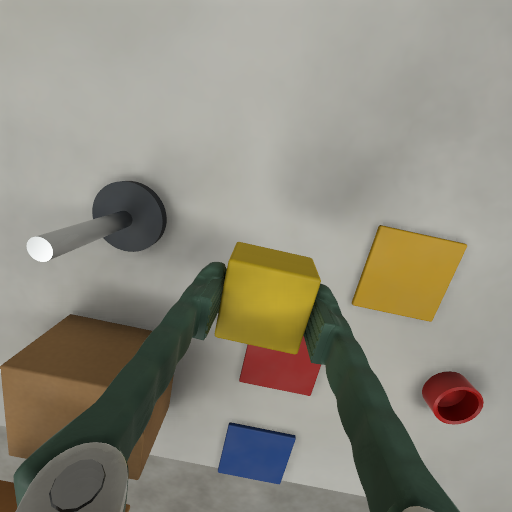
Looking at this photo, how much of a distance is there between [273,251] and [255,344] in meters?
0.06

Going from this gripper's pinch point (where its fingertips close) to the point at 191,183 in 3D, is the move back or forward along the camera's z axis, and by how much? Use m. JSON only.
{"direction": "forward", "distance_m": 0.097}

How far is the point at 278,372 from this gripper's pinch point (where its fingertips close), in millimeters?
192

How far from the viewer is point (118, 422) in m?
0.07

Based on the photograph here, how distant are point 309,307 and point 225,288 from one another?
4.6cm

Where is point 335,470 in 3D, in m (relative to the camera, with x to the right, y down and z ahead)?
(0.110, 0.296, 0.382)

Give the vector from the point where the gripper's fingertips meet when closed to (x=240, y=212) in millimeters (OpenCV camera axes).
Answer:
(-21, -70, 104)

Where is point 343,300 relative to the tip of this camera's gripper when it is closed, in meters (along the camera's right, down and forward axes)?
(0.091, 0.023, 0.129)

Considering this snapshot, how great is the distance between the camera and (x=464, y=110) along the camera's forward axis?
0.24 metres

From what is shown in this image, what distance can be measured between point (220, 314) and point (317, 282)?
2.21 inches

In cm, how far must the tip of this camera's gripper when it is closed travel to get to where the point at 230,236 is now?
12.5

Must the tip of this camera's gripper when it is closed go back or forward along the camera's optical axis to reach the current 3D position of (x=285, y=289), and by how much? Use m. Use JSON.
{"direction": "back", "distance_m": 0.028}

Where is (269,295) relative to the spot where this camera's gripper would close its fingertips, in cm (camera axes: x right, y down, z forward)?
(0.2, -0.5, -2.6)

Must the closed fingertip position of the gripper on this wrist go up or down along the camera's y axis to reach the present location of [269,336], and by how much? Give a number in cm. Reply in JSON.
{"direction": "down", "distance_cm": 2.0}

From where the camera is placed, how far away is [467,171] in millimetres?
258

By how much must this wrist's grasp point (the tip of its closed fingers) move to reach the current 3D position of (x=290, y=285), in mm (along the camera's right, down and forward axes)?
(13, -11, -29)

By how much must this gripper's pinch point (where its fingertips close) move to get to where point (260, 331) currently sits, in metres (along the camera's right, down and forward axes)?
(-0.003, 0.016, -0.018)

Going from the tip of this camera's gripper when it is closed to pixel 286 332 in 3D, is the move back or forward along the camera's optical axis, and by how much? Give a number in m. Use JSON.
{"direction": "back", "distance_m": 0.019}

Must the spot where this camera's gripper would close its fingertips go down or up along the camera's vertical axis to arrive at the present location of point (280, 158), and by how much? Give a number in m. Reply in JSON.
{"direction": "up", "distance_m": 0.118}

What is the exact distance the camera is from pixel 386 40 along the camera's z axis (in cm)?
23.0
